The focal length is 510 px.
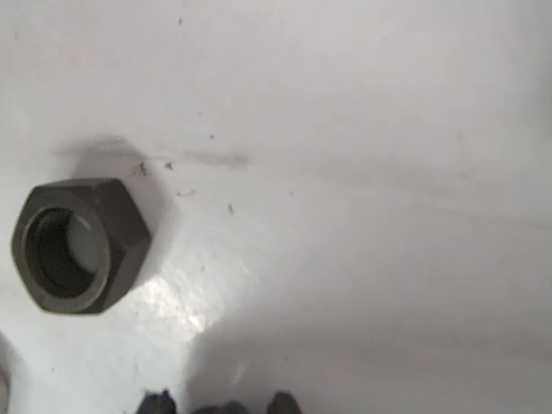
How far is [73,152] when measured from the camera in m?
0.105

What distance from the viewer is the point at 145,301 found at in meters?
0.107

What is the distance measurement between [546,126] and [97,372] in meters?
0.098

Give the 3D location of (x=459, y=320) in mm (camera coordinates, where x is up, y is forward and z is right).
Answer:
(-17, 95, 30)

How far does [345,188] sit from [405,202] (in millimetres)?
10

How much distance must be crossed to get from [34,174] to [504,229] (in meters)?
0.094

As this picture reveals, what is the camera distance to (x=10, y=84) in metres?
0.106

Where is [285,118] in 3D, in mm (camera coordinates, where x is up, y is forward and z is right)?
(16, 95, 1)

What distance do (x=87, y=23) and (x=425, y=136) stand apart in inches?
2.77

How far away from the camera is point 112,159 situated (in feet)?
0.340

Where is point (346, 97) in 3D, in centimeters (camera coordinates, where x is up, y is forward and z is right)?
(1.9, 9.2, 1.2)

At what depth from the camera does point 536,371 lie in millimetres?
94

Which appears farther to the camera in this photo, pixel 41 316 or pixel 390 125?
pixel 41 316

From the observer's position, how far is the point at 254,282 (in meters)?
0.102

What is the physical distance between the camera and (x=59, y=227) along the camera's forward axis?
0.103 meters

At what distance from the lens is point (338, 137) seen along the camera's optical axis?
3.67 inches

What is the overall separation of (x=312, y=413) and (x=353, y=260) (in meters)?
0.029

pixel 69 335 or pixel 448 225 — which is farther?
pixel 69 335

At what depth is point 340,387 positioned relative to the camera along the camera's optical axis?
102 millimetres

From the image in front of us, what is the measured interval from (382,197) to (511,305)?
2.6 centimetres
